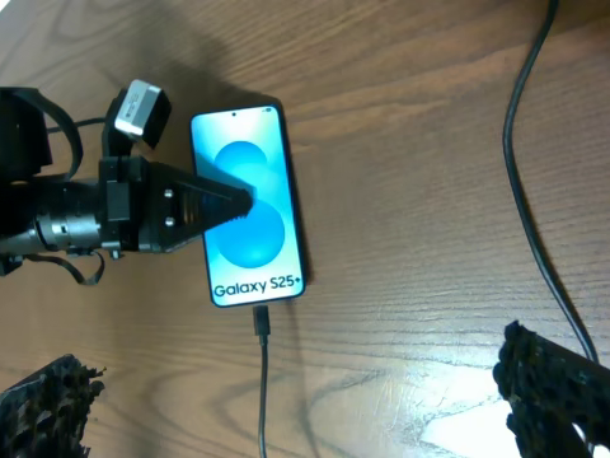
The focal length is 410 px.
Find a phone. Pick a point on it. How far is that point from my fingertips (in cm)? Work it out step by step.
Where the fingertips would meet: at (276, 378), depth ≈ 9.5 cm
Phone: at (253, 256), depth ≈ 33.6 cm
Ahead = object depth - fingertip depth = 33.6 - 9.5 = 24.1 cm
Right of the fingertips ≈ -1.9 cm
Down from the fingertips ≈ -1.1 cm
Total distance = sqrt(ahead^2 + right^2 + down^2) = sqrt(24.1^2 + (-1.9)^2 + (-1.1)^2) = 24.2 cm
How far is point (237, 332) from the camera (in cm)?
38.5
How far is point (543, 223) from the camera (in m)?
0.24
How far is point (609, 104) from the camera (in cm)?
22.2
